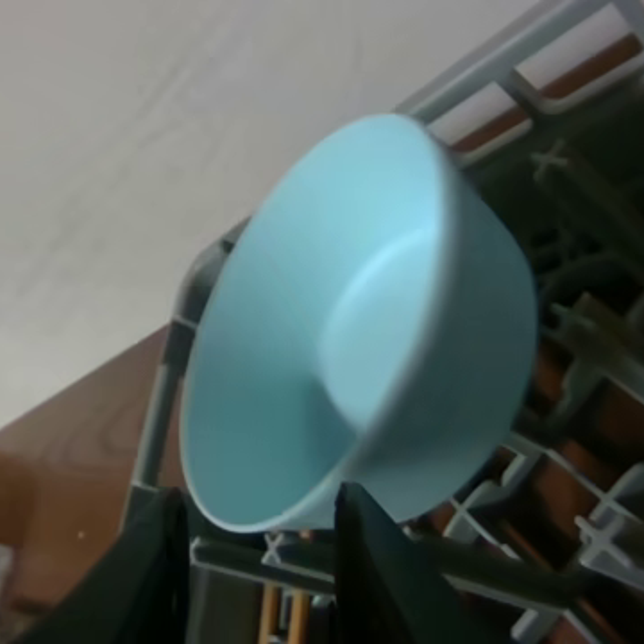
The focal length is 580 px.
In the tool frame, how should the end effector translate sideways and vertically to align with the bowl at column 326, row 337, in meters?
0.028 m right, 0.023 m down
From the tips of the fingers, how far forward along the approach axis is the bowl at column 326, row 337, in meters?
0.118 m
